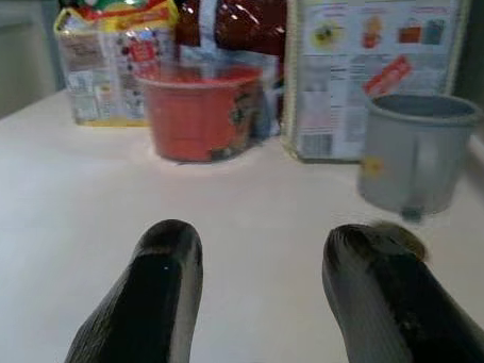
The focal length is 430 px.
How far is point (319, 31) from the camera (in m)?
0.372
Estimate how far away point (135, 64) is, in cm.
50.5
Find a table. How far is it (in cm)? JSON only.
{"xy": [16, 233], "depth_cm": 32.3}
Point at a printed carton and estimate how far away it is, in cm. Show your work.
Pixel: (381, 50)
Endpoints: (290, 54), (458, 60)
Apparent size = sqrt((458 - 290)^2 + (60 - 54)^2) = 168 px
True size ≈ 14.6 cm
Distance = focal length * true size / apparent size = 430 * 14.6 / 168 = 37.4 cm
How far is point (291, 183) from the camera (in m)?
0.393
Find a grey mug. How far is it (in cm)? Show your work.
Pixel: (417, 153)
Endpoints: (366, 133), (461, 169)
Apparent size = sqrt((461 - 366)^2 + (169 - 133)^2) = 102 px
True size ≈ 7.5 cm
Distance = focal length * true size / apparent size = 430 * 7.5 / 102 = 31.6 cm
